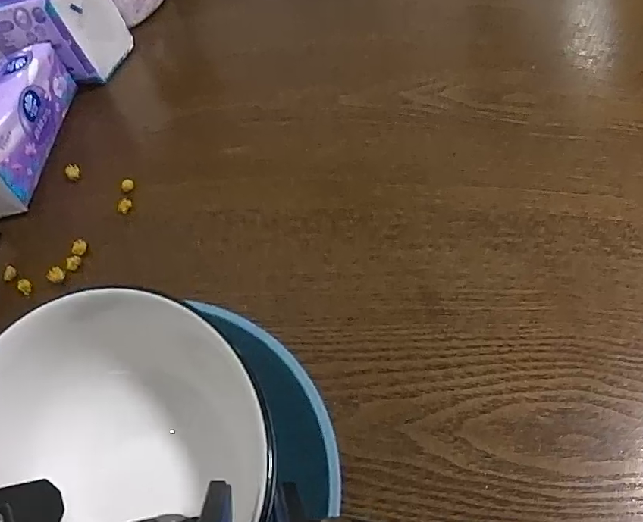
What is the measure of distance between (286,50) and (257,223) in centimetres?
18.2

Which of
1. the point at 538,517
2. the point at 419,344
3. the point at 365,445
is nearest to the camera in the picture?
the point at 538,517

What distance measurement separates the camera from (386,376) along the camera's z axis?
10.56 inches

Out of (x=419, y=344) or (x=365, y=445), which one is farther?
(x=419, y=344)

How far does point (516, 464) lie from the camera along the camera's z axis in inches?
9.21

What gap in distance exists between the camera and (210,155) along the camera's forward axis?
37.8 centimetres

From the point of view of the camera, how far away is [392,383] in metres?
0.266

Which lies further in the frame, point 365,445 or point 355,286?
point 355,286

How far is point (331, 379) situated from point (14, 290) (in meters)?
0.228

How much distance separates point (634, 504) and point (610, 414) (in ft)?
0.146

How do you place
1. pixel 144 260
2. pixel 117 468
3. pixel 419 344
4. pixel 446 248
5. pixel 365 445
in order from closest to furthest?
pixel 117 468 < pixel 365 445 < pixel 419 344 < pixel 446 248 < pixel 144 260

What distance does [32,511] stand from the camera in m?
0.142

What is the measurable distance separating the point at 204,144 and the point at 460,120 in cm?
17.5

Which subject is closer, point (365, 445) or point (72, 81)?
point (365, 445)

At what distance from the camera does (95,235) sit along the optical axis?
1.167 feet

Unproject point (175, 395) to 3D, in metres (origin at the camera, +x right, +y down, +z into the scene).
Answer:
(-0.046, 0.042, 0.171)

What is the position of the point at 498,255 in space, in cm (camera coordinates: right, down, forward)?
(9.6, -0.5, 29.8)

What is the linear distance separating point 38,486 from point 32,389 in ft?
0.113

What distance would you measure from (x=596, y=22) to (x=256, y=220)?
0.346 metres

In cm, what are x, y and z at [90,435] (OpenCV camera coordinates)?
(-7.9, 5.8, 17.5)

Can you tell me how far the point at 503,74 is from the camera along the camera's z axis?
0.385 m

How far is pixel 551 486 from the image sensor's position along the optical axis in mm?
225

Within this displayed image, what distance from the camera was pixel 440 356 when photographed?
270 mm
